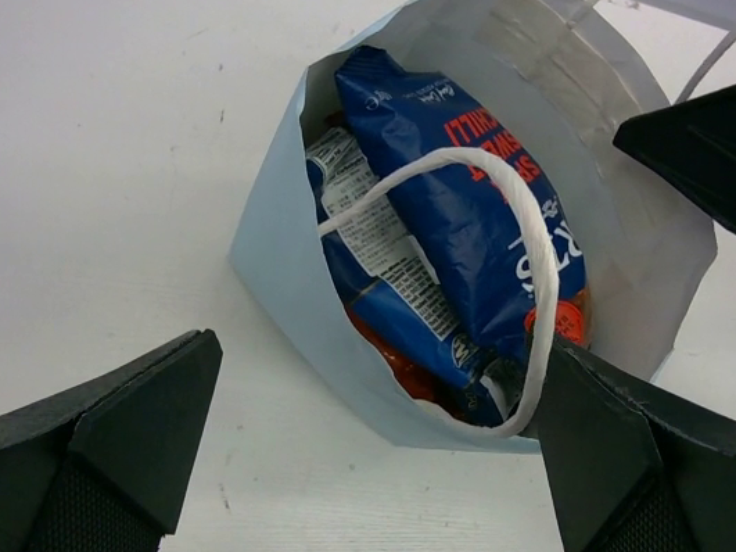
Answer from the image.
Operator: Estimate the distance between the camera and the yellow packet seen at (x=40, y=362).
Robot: Not in view
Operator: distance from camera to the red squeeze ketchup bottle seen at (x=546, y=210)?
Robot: No red squeeze ketchup bottle in this image
Operator: Is a blue-white packet in the frame? (Y/N)
Robot: Y
